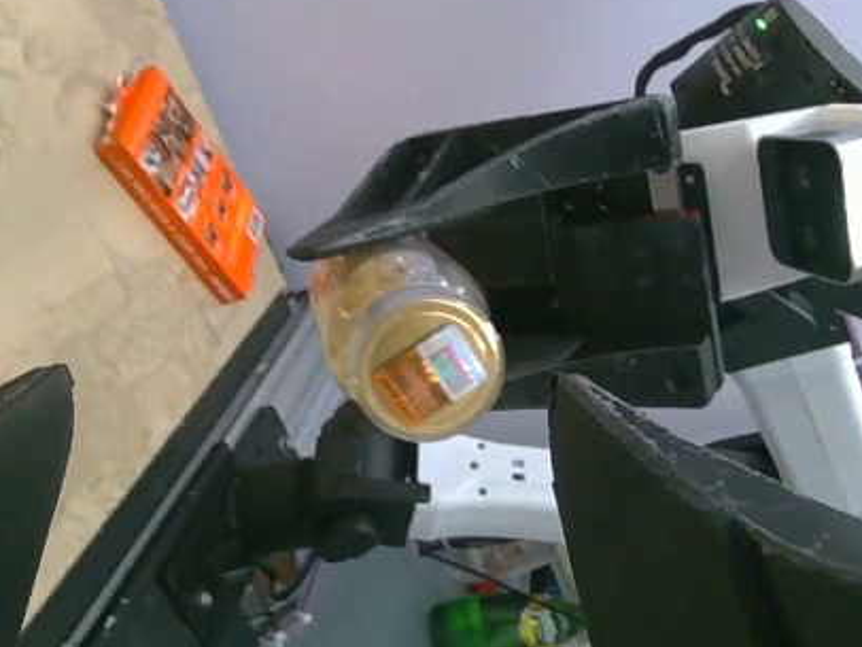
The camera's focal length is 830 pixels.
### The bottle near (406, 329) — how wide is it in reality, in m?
0.047 m wide.

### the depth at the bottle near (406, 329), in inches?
I'd say 8.2 in.

